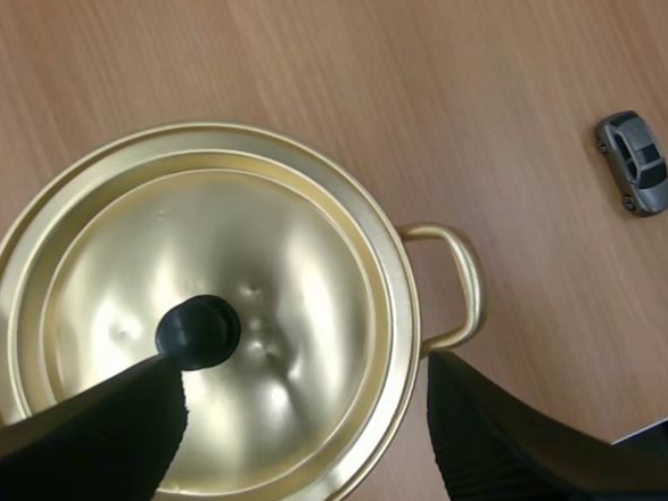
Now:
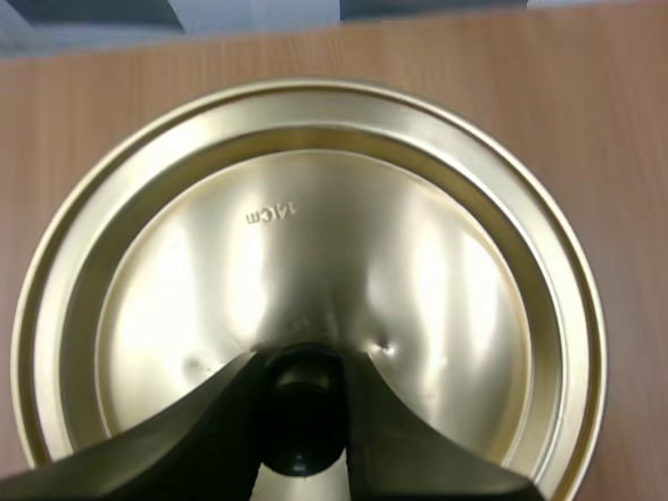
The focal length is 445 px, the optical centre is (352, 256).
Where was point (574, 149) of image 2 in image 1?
out of view
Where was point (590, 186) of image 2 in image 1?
[465, 3]
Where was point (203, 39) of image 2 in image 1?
out of view
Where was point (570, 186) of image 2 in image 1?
[443, 5]
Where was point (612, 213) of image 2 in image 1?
[493, 32]
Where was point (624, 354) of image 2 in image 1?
[526, 185]
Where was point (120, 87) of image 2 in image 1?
out of view
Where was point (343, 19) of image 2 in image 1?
out of view
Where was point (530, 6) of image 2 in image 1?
out of view
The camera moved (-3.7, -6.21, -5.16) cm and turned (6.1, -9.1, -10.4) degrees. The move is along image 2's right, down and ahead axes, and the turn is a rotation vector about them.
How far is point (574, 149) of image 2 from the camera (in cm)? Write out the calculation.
In image 1: out of view, so can't triangulate
Estimated depth ~ 34.7 cm
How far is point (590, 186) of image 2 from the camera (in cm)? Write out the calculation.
In image 1: (465, 3)
Lens distortion: small
Corrected for the turn = (465, 3) rotated by (-6.1, 9.1, 10.4) degrees = (577, 80)
Shift in y = 80 - 186 = -106 px
Pixels from centre = 80 - 256 = -176 px
Depth = (focal length * move down - pixels from centre * move ahead) / shift = (445 * (-6.21) - (-176) * (-5.16)) / (-106) = (-2763.45 - 908.16) / (-106) = -3671.61 / (-106) = 34.6 cm
